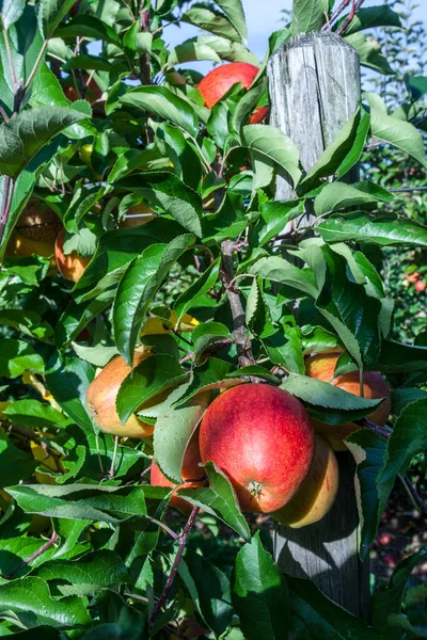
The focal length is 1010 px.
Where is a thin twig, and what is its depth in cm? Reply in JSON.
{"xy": [235, 306], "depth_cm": 74.2}
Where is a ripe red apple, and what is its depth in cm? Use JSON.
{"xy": [258, 444], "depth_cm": 64.8}
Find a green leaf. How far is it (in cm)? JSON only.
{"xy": [142, 290], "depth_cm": 67.8}
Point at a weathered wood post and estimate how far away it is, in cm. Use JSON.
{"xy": [314, 127], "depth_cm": 79.2}
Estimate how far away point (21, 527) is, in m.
0.866
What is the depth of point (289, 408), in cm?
65.8
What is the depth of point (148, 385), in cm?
68.7
